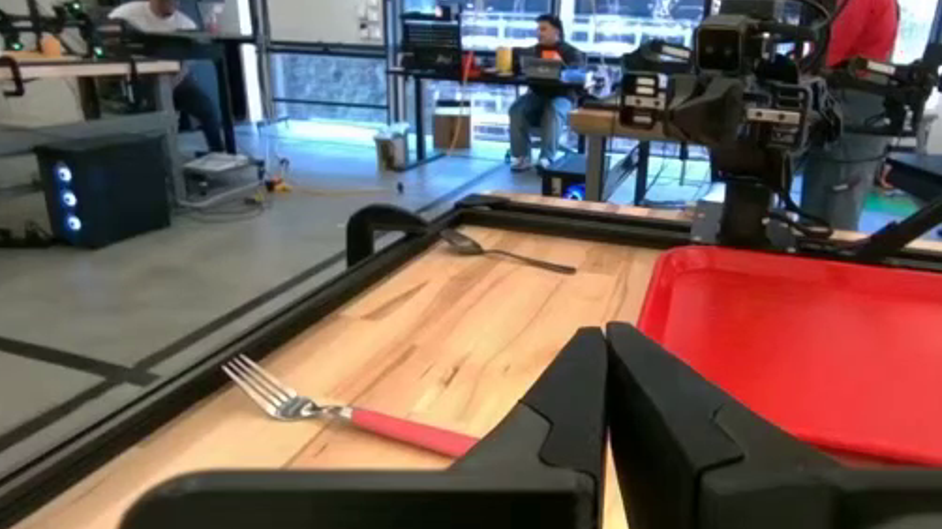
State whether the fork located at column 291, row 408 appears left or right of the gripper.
left

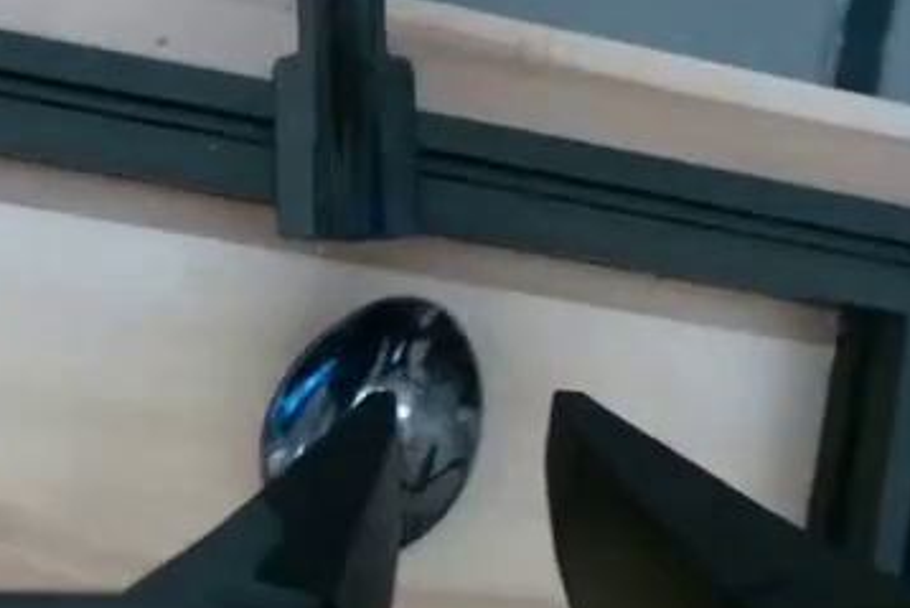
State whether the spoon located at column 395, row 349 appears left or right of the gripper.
left

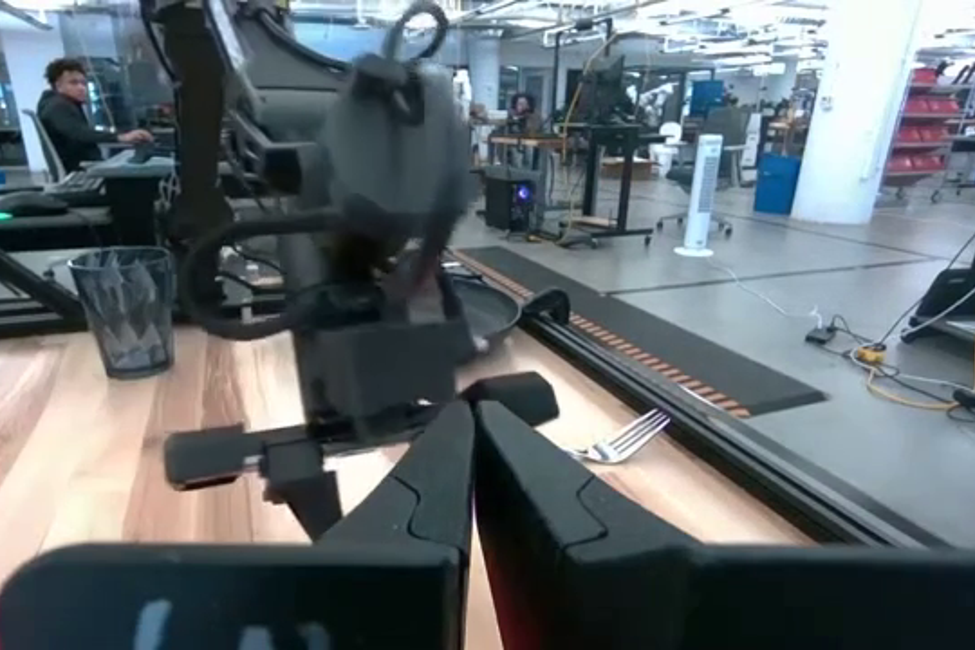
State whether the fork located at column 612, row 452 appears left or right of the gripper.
right

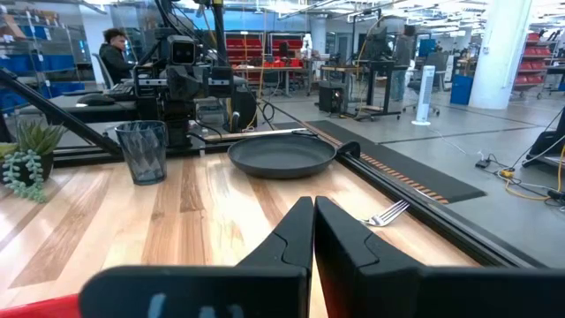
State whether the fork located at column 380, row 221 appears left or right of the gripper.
right

